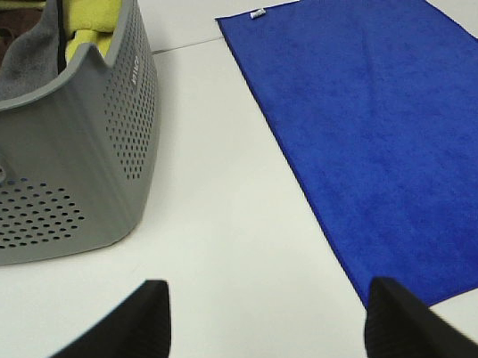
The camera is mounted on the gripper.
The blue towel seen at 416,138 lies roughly 17.4 in from the fingertips.
